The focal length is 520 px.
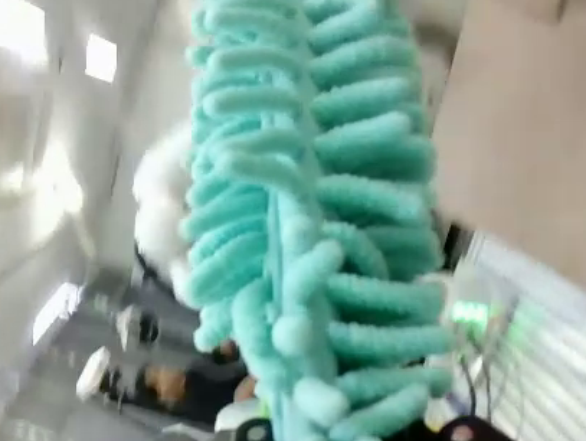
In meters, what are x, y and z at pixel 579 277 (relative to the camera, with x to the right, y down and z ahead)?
(0.374, 0.074, 0.610)

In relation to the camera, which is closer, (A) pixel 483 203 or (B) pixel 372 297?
(B) pixel 372 297

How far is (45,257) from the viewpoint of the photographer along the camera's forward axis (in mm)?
3208

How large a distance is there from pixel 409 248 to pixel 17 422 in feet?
12.333

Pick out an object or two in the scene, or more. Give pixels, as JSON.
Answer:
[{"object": "teal fluffy duster", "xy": [295, 179]}]

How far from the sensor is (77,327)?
3875 millimetres

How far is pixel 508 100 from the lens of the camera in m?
0.929

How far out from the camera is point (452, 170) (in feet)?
3.629

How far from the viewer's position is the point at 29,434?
3025mm

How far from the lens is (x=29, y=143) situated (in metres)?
2.694

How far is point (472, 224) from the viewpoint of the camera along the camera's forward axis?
94.6cm

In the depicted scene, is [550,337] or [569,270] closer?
[569,270]

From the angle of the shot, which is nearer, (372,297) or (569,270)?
(372,297)

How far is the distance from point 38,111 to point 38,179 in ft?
1.427

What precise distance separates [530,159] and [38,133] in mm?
2738

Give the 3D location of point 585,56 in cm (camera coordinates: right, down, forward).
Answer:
(46.1, -25.4, 70.5)

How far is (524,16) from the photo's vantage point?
0.917 meters

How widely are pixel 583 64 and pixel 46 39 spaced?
2.706 m
